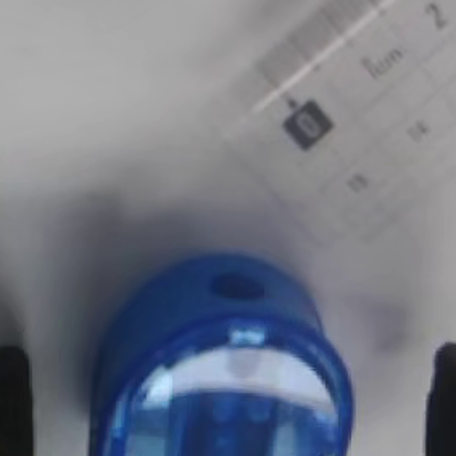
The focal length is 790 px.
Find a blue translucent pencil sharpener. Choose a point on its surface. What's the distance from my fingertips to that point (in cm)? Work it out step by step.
Where the fingertips would meet: at (228, 403), depth: about 12.0 cm
Blue translucent pencil sharpener: at (221, 405), depth: about 10.5 cm
Ahead = object depth - fingertip depth = 10.5 - 12.0 = -1.5 cm
Right of the fingertips: about -0.1 cm
Down from the fingertips: about -0.4 cm
Distance = sqrt(ahead^2 + right^2 + down^2) = sqrt((-1.5)^2 + (-0.1)^2 + (-0.4)^2) = 1.6 cm
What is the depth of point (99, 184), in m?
0.11
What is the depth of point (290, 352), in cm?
10.3
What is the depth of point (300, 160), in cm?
10.9
